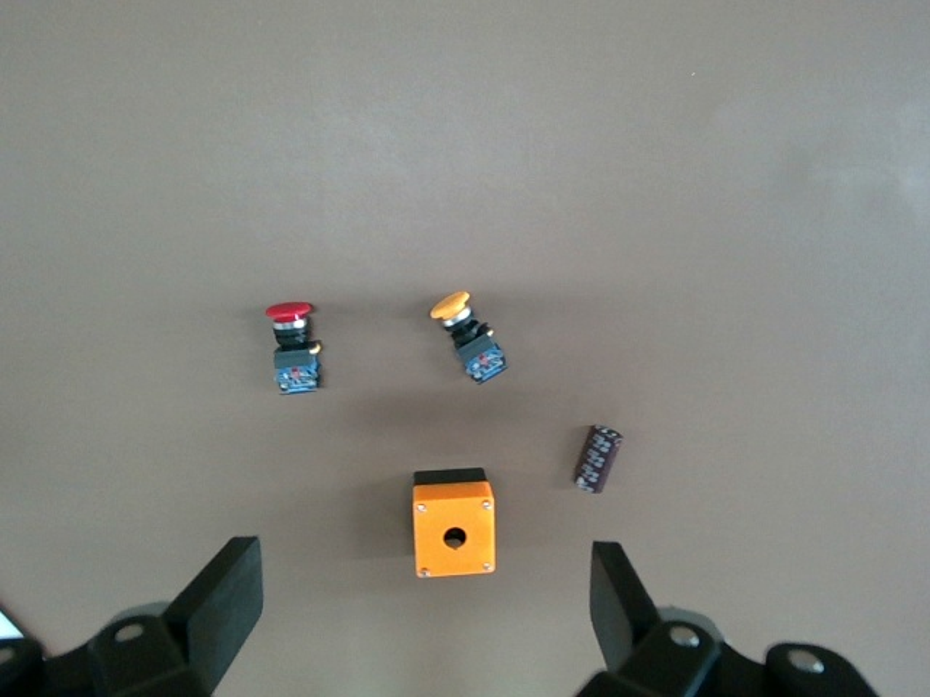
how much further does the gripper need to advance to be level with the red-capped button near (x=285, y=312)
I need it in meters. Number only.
0.330
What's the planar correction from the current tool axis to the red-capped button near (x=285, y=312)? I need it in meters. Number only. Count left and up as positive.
0.144, 0.055
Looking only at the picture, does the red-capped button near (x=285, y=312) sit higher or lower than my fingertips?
higher
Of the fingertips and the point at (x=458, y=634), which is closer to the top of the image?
the fingertips
